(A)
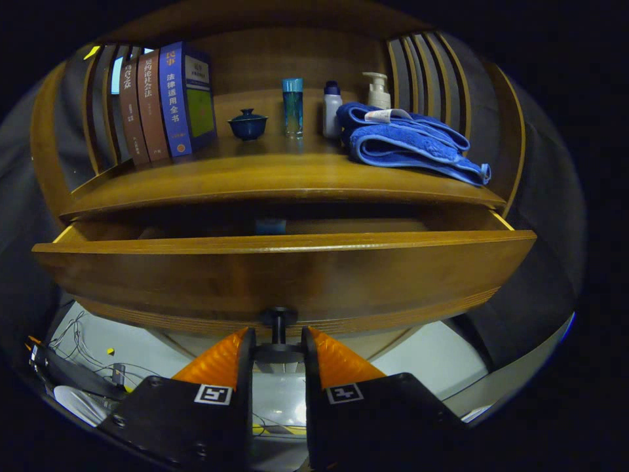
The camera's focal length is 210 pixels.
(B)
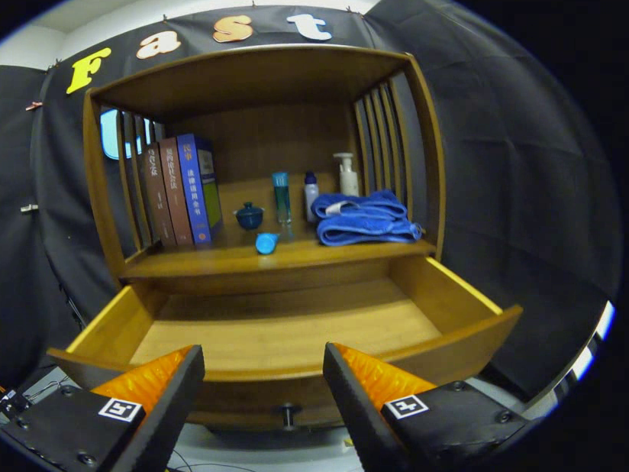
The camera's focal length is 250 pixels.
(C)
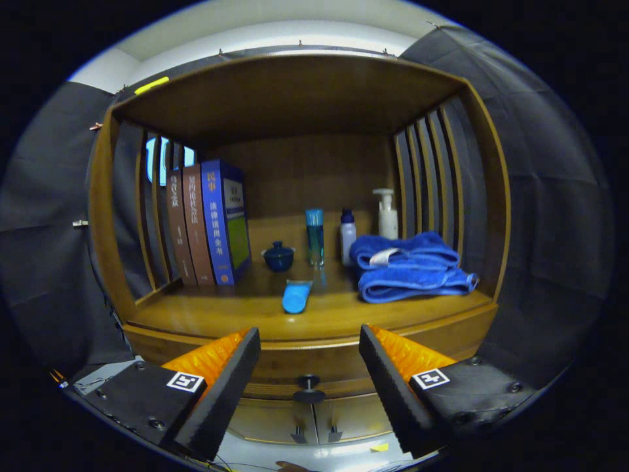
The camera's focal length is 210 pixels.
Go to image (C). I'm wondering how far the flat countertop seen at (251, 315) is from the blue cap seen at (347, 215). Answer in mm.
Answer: 298 millimeters.
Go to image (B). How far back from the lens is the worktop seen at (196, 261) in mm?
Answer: 407 millimeters.
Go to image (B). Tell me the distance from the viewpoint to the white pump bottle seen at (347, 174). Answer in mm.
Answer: 599 millimeters.
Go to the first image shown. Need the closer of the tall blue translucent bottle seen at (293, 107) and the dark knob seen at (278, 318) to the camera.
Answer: The dark knob.
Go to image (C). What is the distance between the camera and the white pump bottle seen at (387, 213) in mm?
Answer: 449 millimeters.
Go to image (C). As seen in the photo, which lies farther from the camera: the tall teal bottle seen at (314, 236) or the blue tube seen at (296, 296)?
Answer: The tall teal bottle.
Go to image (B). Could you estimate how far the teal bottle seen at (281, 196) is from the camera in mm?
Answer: 604 millimeters.
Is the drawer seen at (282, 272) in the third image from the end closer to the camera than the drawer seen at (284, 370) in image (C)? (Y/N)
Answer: Y.
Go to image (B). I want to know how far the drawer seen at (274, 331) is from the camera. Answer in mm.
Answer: 383 millimeters.
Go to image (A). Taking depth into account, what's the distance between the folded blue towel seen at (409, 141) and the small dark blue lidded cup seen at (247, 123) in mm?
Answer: 257 millimeters.
